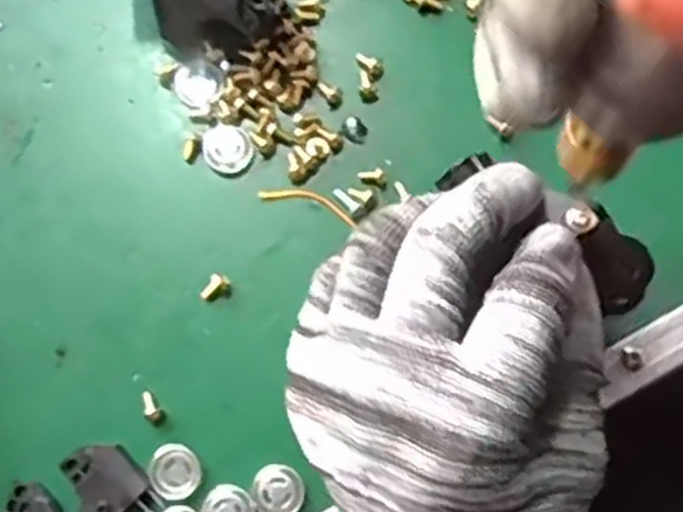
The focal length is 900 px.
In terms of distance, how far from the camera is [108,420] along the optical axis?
1.057 ft

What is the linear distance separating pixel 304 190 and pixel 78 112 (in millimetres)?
93

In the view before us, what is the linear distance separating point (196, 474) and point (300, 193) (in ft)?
0.35

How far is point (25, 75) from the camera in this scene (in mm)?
347

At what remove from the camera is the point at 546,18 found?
0.16m

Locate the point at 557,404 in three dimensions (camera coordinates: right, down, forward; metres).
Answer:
(0.059, 0.041, 0.247)

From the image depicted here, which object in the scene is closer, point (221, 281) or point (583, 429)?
point (583, 429)

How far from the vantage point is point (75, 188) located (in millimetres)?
340

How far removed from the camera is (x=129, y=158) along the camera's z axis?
0.34m

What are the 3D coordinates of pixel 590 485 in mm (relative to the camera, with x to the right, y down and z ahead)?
(67, 62, 243)

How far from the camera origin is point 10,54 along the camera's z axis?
0.35 meters

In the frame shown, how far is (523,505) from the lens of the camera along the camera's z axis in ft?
0.76

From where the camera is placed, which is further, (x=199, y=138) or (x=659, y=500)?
(x=659, y=500)

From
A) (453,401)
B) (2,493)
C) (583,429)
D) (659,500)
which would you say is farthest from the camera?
(659,500)

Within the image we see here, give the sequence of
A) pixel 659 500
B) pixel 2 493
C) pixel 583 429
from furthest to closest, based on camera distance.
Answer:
pixel 659 500
pixel 2 493
pixel 583 429

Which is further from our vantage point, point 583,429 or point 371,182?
point 371,182

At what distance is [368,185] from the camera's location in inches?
13.26

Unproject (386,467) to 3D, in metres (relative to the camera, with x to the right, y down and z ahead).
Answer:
(0.012, 0.054, 0.229)

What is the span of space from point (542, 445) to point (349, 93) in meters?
0.16

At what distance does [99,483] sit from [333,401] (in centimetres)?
11.5

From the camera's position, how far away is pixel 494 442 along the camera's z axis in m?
0.22

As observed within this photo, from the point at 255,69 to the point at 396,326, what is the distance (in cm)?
14.9
